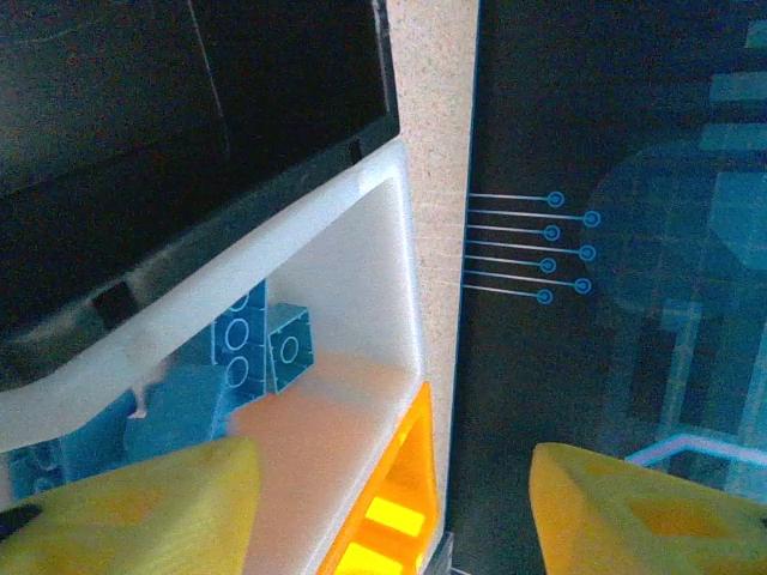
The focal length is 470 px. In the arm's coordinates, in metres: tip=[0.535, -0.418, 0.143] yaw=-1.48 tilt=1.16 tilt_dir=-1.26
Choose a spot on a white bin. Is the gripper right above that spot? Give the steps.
White bin: at (240, 250)
Going straight down, the gripper lands at: (227, 411)
Error right in the picture: about 0.008 m
Error up in the picture: about 0.037 m
Picture right, in the arm's axes = (cos(yaw), sin(yaw)) = (cos(-1.48), sin(-1.48)) = (0.091, -0.996)
Picture up, in the arm's axes = (-sin(yaw), cos(yaw)) = (0.996, 0.091)
Move = error right * picture right + error up * picture up = 0.008 * (0.091, -0.996) + 0.037 * (0.996, 0.091) = (0.038, -0.005) m
Goal = tip + move = (0.535, -0.418) + (0.038, -0.005) = (0.573, -0.423) m
Length of the move = sqrt(0.038^2 + (-0.005)^2) = 0.038 m
Lined up (within 0.02 m)? 0.038 >= 0.02, so no
